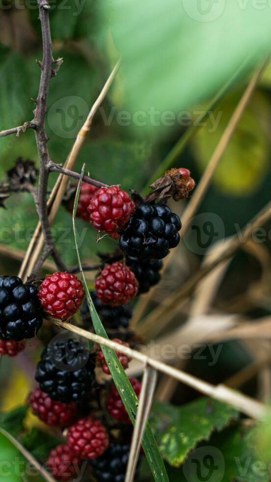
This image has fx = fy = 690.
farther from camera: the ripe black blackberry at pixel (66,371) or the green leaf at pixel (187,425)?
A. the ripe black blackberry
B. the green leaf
B
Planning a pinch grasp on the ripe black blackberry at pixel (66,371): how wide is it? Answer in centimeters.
2.0cm
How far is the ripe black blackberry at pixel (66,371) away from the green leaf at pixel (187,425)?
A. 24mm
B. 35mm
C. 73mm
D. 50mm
C
